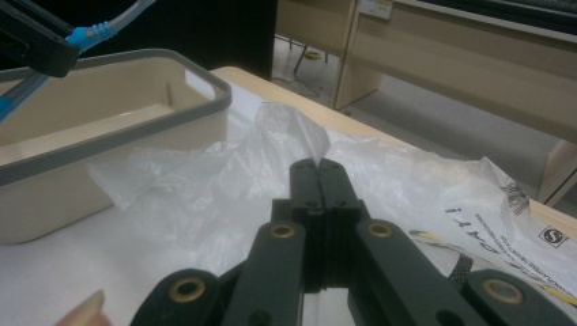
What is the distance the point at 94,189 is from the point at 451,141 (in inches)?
75.80

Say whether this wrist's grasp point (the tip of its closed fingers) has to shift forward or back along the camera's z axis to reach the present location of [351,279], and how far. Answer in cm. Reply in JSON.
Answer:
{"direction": "back", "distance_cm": 3.6}

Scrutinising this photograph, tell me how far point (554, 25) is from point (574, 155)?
63.2 centimetres

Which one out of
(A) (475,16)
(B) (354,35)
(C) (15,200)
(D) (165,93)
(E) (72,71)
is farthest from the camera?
(B) (354,35)

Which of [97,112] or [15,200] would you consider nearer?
[15,200]

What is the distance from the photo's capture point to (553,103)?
1219 mm

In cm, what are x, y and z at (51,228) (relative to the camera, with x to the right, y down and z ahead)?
(-22.2, 6.2, 27.5)

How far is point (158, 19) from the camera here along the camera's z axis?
0.98 m

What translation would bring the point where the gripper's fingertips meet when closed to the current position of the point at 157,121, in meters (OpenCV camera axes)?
(-0.137, -0.048, 0.177)

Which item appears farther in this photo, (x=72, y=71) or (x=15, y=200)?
(x=72, y=71)

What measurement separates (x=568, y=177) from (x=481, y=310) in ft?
5.67

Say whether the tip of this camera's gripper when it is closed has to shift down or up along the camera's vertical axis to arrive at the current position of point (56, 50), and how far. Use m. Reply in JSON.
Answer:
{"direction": "up", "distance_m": 0.070}

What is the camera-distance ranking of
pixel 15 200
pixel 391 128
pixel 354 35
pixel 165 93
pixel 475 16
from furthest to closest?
pixel 391 128
pixel 354 35
pixel 475 16
pixel 165 93
pixel 15 200

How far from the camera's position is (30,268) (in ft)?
0.82

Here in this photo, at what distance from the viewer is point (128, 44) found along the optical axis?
94.4 cm

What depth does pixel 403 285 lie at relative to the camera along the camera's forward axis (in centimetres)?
5.2

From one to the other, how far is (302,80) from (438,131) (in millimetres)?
1032

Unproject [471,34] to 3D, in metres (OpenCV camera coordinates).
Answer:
(0.799, -0.562, 1.281)

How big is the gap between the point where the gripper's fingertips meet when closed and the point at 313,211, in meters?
0.04

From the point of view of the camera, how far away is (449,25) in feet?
4.32

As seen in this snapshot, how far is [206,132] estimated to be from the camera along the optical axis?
34.8 centimetres

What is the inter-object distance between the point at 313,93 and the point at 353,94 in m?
0.29

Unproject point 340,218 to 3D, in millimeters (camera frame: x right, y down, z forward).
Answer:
(14, 14, 78)

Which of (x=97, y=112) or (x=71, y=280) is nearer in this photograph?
(x=71, y=280)

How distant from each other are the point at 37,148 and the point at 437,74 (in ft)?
5.14

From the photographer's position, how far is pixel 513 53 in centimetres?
122.1

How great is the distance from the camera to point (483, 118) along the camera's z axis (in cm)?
207.6
